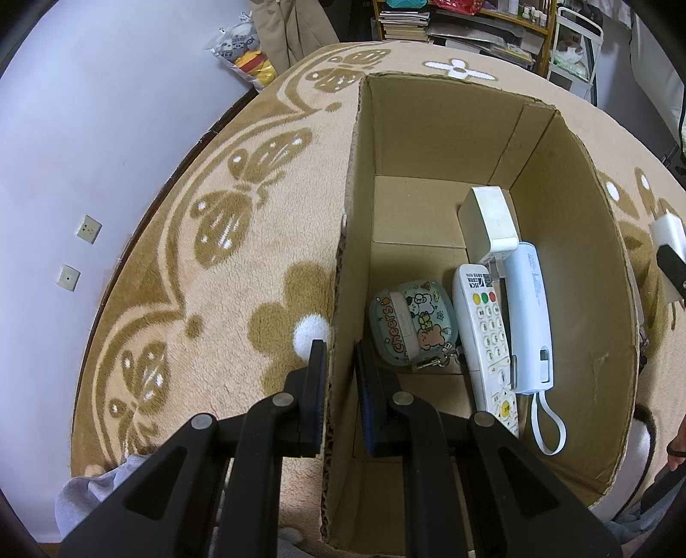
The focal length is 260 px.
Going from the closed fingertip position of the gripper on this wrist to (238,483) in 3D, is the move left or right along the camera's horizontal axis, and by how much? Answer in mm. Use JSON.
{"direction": "left", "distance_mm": 23}

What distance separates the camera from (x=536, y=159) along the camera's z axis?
150mm

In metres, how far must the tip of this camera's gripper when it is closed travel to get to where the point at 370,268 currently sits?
0.085

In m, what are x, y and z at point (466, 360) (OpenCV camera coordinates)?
(0.082, 0.051, 0.151)

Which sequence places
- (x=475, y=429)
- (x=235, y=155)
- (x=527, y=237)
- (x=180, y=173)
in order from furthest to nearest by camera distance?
(x=180, y=173) → (x=235, y=155) → (x=527, y=237) → (x=475, y=429)

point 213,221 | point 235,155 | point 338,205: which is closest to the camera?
point 338,205

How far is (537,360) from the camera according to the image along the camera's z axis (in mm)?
128

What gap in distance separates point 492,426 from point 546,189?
0.177 metres

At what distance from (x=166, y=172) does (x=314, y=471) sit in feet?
3.695

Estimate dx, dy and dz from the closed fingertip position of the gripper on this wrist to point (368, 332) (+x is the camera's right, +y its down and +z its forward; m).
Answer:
(0.019, 0.000, 0.043)

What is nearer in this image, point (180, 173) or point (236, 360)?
point (236, 360)

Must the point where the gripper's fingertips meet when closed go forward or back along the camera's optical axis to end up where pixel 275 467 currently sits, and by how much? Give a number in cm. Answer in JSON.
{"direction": "back", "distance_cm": 7.6}

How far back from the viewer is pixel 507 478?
42 millimetres

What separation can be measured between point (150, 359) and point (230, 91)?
1172 millimetres

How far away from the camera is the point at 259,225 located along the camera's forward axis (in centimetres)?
24.5

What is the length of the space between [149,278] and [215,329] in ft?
0.452

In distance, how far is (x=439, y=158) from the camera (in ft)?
0.620

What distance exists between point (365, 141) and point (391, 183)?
0.093m

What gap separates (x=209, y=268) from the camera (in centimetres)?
24.3

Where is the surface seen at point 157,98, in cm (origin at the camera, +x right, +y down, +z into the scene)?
(-67.7, -67.4, 63.0)

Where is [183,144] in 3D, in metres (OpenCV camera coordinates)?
(-0.644, -0.559, 0.851)

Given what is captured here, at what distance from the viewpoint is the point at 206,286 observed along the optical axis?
23.5 centimetres

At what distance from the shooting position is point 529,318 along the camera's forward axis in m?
0.141

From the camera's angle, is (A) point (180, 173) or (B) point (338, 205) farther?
(A) point (180, 173)

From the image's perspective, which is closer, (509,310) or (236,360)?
(509,310)

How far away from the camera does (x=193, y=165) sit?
0.318 m

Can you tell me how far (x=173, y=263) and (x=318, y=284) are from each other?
7.11 inches
